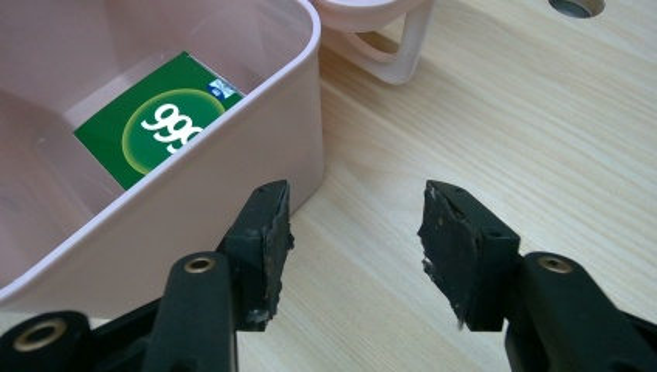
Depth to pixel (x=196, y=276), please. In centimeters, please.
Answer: 6.4cm.
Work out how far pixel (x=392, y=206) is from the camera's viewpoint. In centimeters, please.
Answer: 23.1cm.
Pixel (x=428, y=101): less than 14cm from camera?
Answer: No.
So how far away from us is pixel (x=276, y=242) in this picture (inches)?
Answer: 3.2in.
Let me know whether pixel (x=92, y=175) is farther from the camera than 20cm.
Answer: Yes.
